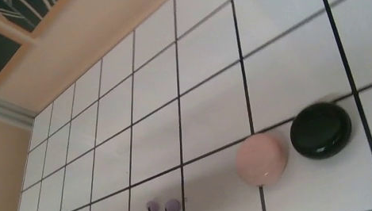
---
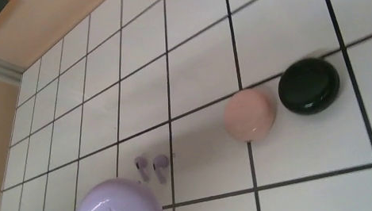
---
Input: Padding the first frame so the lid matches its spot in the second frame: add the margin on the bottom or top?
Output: Bottom
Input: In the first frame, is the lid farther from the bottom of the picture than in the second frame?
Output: No
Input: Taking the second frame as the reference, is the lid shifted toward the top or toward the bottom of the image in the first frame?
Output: Toward the bottom
